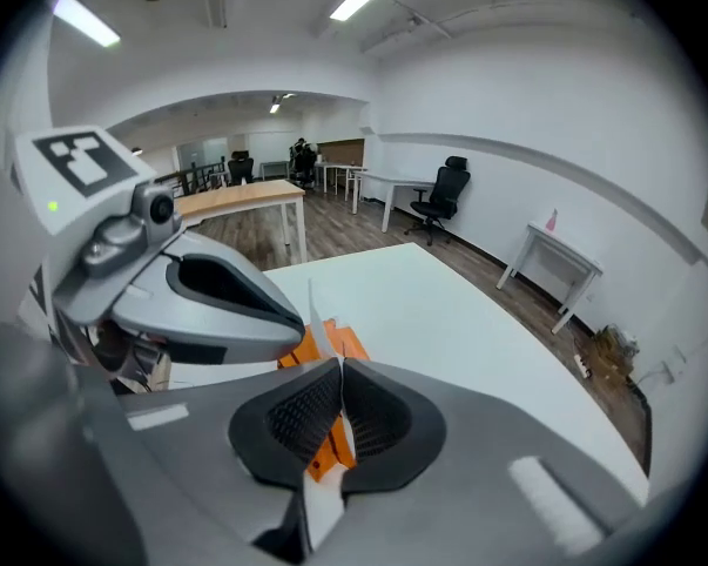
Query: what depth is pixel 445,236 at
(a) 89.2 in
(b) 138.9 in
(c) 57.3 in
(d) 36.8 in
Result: (a)
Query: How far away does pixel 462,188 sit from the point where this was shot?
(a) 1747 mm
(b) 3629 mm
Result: (a)
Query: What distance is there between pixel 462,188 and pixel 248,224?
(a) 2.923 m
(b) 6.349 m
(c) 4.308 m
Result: (a)
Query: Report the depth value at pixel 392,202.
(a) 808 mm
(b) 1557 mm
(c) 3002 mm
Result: (c)
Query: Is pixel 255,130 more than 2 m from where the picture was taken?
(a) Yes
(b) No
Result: (a)
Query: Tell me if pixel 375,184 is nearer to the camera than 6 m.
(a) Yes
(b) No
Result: (a)
